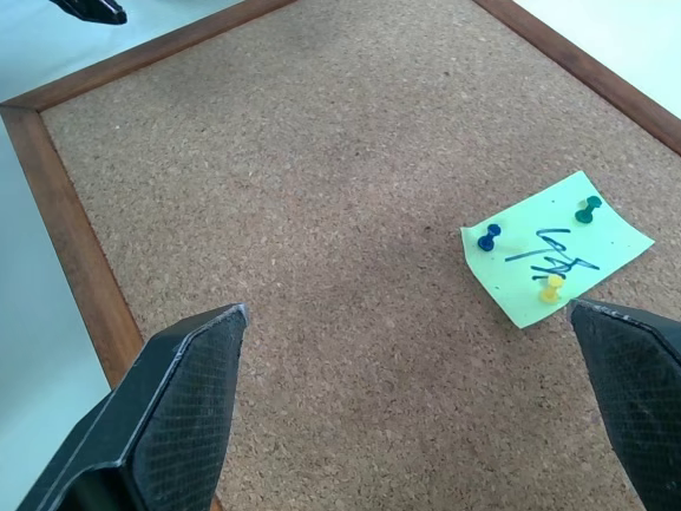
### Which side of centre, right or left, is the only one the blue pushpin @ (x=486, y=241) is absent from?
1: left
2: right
1

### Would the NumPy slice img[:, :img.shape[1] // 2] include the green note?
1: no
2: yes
1

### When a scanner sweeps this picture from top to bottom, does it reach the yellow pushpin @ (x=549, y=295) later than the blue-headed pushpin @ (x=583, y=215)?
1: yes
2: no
1

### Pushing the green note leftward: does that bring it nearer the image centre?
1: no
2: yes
2

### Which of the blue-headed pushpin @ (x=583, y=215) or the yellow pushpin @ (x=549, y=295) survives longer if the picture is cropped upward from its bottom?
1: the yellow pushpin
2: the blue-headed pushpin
2

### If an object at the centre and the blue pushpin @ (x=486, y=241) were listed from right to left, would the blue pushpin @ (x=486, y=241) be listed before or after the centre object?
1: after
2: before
2

